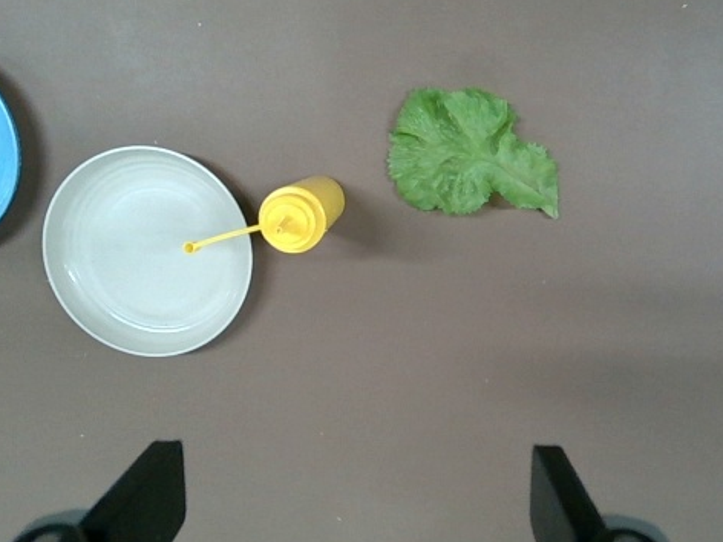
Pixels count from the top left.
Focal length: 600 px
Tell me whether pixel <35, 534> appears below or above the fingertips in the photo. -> Below.
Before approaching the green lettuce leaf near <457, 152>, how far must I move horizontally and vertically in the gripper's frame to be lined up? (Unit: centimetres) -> Right 6 centimetres, then up 10 centimetres.
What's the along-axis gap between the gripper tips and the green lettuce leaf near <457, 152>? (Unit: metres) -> 0.38 metres.
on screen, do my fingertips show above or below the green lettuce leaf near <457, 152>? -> Below.
